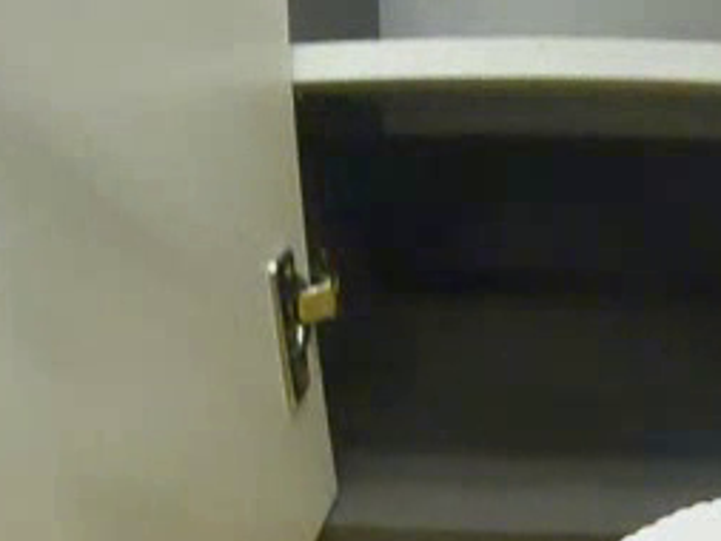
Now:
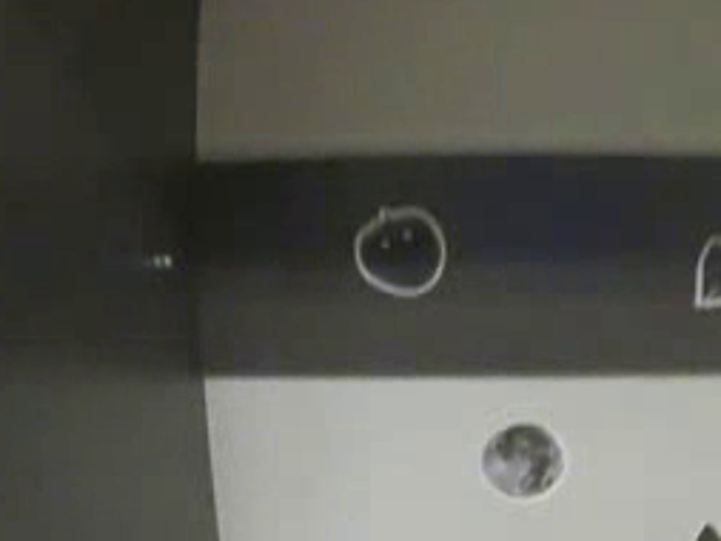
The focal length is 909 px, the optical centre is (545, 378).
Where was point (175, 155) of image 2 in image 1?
out of view
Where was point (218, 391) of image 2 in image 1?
out of view
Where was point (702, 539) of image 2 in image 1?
out of view
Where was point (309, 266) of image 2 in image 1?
out of view
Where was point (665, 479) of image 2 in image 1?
out of view
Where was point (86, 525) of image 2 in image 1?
out of view
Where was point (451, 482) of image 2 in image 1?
out of view
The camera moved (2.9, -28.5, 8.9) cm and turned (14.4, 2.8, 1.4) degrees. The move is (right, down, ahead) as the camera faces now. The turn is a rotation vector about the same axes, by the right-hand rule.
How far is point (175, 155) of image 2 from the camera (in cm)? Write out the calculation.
In image 1: out of view, so can't triangulate
Estimated depth ≈ 36.9 cm
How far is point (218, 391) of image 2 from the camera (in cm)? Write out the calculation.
In image 1: out of view, so can't triangulate
Estimated depth ≈ 42.3 cm
